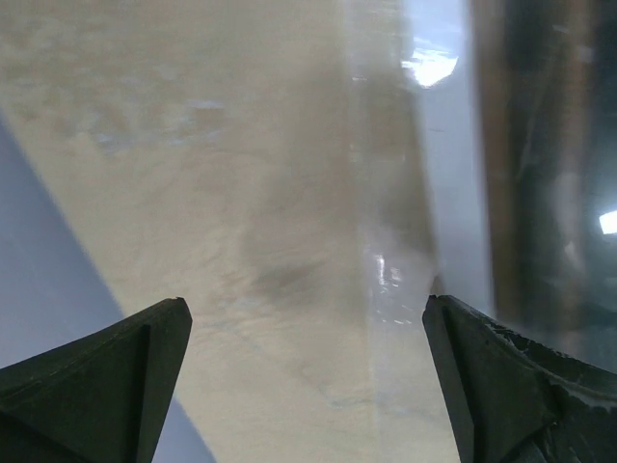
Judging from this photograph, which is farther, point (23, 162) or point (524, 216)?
point (23, 162)

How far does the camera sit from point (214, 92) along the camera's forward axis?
156mm

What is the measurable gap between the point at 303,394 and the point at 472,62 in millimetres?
168

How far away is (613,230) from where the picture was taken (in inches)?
4.71

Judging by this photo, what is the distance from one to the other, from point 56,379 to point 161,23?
127 mm

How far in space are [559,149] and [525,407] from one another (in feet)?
0.251

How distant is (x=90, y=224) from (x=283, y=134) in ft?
0.417

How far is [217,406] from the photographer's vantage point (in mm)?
244

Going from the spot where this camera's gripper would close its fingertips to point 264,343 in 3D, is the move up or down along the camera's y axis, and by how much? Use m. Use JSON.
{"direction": "down", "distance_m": 0.029}

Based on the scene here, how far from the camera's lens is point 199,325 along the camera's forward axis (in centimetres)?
21.9

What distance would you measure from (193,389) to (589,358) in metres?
0.204

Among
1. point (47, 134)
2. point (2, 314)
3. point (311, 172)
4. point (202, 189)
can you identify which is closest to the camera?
point (311, 172)

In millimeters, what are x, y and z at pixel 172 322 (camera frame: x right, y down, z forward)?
(-44, 29, 135)

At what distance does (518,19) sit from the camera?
0.109 m

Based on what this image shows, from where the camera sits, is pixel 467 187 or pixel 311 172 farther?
pixel 311 172

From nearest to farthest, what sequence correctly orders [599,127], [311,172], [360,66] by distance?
[599,127] < [360,66] < [311,172]

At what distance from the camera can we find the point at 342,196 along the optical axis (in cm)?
15.3

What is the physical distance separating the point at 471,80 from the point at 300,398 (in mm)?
168

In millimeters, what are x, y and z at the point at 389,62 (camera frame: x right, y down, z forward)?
(25, -52, 127)

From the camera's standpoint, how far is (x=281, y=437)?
0.232 meters

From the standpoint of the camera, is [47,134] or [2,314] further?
[2,314]

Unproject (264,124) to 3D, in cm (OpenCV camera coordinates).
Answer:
(-1.6, -3.9, 15.4)

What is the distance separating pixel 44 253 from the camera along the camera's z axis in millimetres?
244

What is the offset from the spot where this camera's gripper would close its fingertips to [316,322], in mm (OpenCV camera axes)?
(3, 14, 37)

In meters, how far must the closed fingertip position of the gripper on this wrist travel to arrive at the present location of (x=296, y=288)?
0.034

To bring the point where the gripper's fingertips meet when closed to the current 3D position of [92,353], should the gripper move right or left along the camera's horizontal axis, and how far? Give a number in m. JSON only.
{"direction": "left", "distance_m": 0.048}

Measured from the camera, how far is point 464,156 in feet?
0.425
